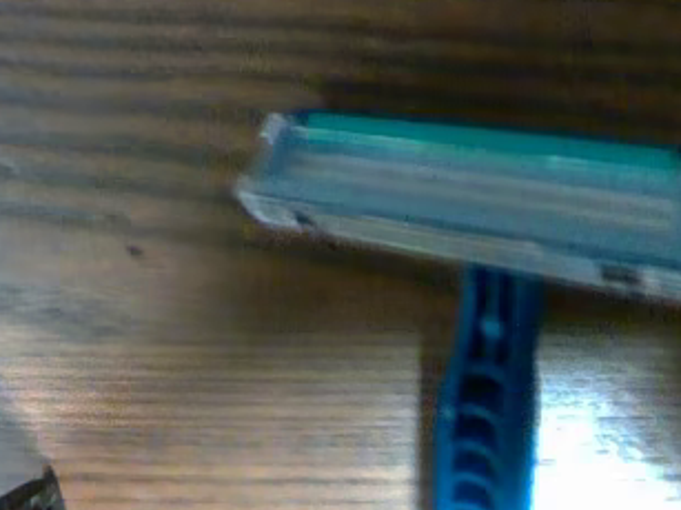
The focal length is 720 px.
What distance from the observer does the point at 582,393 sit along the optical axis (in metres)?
0.087

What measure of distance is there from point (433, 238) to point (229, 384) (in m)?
0.039

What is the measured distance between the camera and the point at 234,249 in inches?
3.27

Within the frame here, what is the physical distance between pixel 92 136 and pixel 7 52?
11mm

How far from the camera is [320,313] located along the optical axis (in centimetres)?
8.5

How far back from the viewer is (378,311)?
0.085 meters

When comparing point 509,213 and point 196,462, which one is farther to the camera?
point 196,462

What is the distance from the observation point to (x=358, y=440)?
9.2 centimetres

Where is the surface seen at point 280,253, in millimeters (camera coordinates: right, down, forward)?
(-7, 0, 83)

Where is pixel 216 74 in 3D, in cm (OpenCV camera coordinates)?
(-1.3, -1.9, 7.6)

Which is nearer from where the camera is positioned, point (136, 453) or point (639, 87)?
point (639, 87)

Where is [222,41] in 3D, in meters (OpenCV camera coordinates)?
(-0.012, -0.022, 0.074)

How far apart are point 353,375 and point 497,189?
0.037 metres

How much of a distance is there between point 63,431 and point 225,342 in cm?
2.5

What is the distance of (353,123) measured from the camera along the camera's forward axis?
6.8 cm

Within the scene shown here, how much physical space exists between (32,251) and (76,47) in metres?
0.024

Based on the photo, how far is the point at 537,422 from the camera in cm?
8.9

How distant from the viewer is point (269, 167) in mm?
70

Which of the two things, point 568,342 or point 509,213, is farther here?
point 568,342

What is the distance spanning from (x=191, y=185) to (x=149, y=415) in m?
0.031

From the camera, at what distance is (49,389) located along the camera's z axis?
0.304 ft
